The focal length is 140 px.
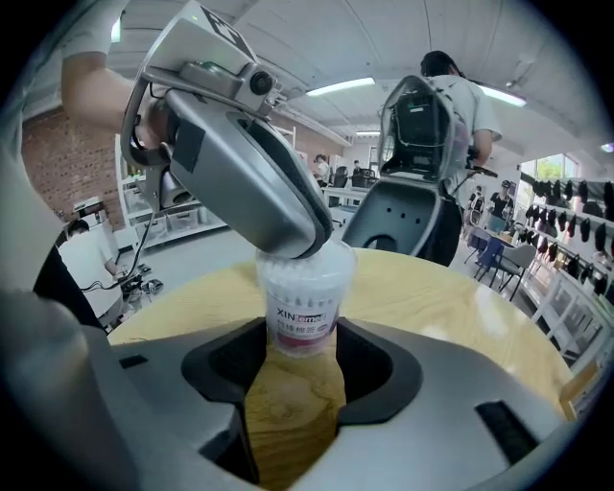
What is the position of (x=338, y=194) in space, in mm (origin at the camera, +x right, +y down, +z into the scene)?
(298, -491, 1298)

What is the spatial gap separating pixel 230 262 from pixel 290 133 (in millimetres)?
2712

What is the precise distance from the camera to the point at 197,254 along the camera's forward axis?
5.016ft

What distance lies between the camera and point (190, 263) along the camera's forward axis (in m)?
1.365

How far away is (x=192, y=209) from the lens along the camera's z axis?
1.661 meters

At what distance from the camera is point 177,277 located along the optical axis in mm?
1140

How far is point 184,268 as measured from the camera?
1281mm

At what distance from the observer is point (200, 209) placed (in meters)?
1.837

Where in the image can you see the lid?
[332, 259]

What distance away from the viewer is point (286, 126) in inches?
113.70

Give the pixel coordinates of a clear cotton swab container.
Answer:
(304, 308)

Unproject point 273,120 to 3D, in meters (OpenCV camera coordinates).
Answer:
(-0.725, -2.825, 2.599)

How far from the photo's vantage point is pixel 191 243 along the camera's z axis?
1770mm
